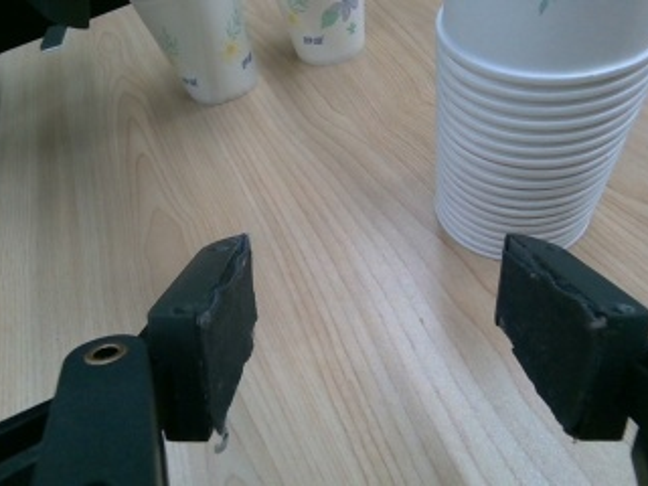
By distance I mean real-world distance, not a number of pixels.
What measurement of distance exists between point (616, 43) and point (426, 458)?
144 millimetres

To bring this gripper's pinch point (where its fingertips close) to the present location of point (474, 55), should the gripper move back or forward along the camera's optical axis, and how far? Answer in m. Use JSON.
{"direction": "forward", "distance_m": 0.020}

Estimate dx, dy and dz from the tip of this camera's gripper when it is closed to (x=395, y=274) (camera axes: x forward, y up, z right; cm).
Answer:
(9.2, -0.8, 2.0)

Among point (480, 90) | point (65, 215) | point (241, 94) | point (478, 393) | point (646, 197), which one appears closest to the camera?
point (480, 90)

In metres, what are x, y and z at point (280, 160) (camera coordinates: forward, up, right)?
(0.268, 0.050, -0.026)

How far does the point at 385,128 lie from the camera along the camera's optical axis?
0.268 metres

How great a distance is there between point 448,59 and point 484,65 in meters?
0.018

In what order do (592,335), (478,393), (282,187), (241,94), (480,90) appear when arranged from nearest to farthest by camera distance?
(592,335), (480,90), (478,393), (282,187), (241,94)

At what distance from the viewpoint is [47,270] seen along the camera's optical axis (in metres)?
0.251

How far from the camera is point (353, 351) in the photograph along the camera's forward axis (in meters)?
0.185

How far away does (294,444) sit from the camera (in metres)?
0.167

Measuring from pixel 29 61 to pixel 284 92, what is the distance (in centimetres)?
28.2

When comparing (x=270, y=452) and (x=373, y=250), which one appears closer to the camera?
(x=270, y=452)

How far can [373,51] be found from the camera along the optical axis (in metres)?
0.322

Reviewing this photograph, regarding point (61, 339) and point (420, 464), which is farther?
point (61, 339)

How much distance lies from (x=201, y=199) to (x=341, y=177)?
83 millimetres

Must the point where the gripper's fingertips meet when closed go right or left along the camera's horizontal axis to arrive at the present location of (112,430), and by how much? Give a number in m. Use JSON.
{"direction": "left", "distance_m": 0.039}

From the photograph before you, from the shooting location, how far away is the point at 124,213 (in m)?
0.267

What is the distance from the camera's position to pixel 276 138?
0.282 m

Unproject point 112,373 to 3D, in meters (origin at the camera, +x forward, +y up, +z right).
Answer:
(0.064, -0.019, -0.030)

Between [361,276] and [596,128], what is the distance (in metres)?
0.112

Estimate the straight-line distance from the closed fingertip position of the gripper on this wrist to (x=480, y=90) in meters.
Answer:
0.070

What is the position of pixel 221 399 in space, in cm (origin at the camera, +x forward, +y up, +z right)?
(7.6, -2.7, -1.7)

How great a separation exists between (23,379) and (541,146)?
0.243 metres

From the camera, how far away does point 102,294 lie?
0.233 m

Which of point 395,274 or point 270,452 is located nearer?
point 270,452

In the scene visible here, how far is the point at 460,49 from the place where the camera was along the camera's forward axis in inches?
5.38
